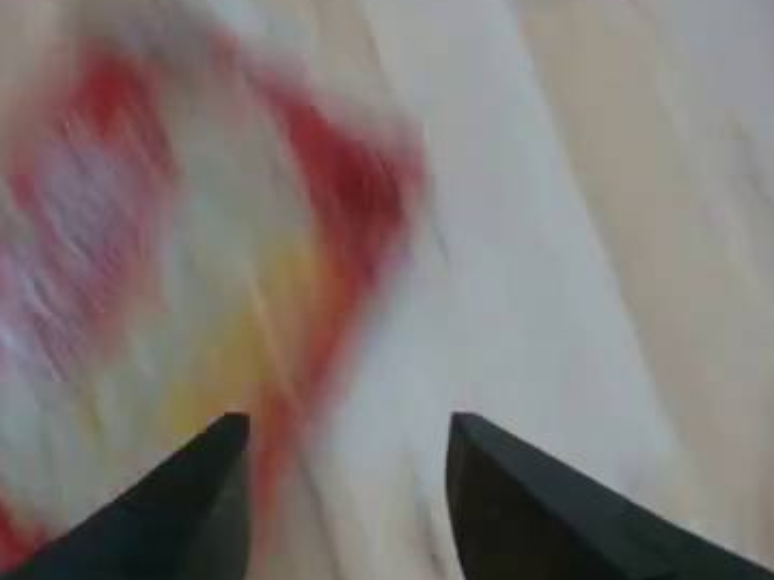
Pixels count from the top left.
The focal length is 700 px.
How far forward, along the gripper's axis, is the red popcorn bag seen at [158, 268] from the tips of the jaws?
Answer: Around 8.6 centimetres to go.
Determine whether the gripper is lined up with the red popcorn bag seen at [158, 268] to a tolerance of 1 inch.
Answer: no
